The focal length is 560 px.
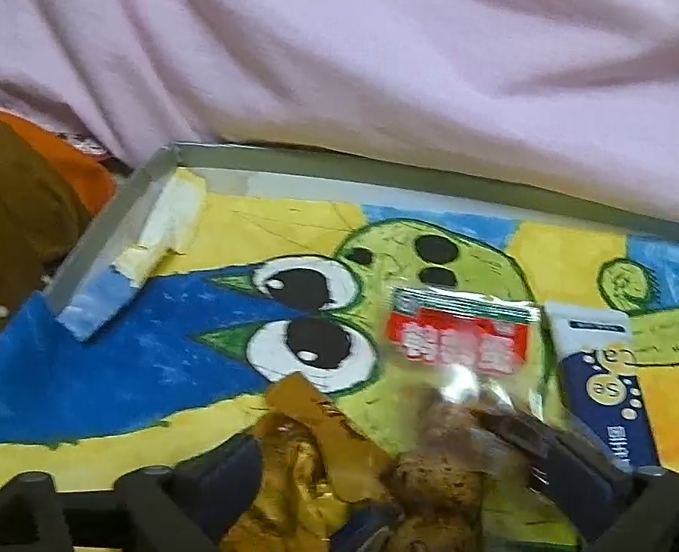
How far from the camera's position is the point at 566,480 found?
0.12 m

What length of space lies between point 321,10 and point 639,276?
8.76 inches

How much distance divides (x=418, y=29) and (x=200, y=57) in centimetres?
11.3

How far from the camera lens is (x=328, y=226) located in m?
0.30

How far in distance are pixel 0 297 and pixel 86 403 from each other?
63 millimetres

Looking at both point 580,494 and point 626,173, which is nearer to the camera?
point 580,494

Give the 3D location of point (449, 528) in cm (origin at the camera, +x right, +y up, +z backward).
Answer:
(3.2, -7.7, -15.7)

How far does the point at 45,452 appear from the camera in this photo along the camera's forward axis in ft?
0.60

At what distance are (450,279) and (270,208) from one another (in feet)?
0.35

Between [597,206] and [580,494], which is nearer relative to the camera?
[580,494]

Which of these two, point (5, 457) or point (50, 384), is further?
point (50, 384)

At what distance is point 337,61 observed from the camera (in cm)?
25.9

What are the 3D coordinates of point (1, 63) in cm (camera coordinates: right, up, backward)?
(-20.9, 13.0, -28.2)

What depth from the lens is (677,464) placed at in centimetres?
19.6

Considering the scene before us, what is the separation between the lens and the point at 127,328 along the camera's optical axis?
0.24 meters

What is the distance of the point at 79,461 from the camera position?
7.35 inches

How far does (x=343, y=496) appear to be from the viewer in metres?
0.17

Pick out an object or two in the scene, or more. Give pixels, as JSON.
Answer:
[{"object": "quail-egg packet", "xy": [459, 392]}]
